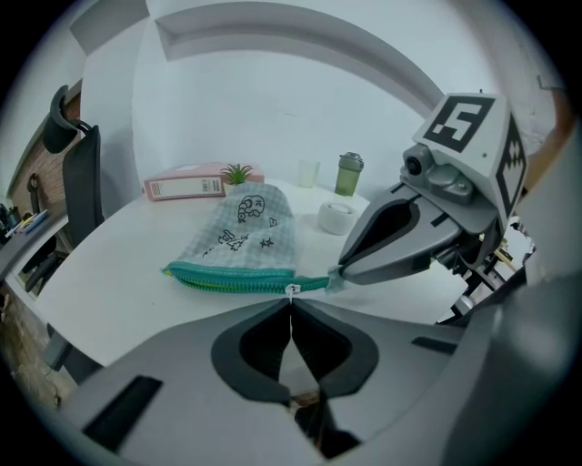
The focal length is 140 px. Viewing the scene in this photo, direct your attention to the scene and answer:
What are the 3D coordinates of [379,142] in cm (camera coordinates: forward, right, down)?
(59.4, 48.9, -49.1)

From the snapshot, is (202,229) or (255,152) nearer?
(202,229)

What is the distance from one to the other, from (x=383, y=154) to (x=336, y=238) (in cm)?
75.4

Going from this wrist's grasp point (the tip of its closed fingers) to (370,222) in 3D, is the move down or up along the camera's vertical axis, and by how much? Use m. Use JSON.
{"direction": "up", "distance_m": 0.063}

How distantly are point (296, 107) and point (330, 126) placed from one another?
18.1 cm

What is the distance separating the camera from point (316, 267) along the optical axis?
0.566ft

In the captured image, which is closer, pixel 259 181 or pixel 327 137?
pixel 259 181

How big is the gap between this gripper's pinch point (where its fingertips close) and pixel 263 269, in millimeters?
41

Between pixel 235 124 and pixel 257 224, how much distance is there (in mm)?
559

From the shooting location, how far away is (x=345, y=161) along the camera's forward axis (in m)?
0.423

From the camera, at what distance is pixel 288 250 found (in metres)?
0.169

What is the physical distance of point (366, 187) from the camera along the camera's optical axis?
0.741 m

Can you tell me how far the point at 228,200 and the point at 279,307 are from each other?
168mm

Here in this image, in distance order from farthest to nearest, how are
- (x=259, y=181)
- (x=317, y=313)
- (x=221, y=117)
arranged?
1. (x=221, y=117)
2. (x=259, y=181)
3. (x=317, y=313)

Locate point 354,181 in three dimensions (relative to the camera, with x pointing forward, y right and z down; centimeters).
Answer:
(44.7, 22.8, -18.0)

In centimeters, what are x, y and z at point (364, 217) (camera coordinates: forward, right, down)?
(13.8, 8.0, -1.6)

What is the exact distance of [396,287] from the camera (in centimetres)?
15.5

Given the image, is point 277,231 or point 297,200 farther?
point 297,200

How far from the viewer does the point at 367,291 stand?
14.7 cm

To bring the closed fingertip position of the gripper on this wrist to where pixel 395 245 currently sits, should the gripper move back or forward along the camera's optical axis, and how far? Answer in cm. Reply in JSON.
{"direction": "back", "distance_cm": 2.1}

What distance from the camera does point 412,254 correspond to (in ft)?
0.247

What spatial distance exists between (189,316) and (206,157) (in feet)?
2.178

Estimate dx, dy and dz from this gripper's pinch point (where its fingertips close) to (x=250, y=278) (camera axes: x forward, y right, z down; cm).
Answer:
(0.8, -4.4, -1.2)

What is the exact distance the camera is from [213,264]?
0.124 metres

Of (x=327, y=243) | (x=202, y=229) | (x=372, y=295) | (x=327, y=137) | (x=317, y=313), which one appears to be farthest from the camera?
(x=327, y=137)

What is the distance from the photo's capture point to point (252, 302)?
0.120 m

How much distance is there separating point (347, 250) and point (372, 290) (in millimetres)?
75
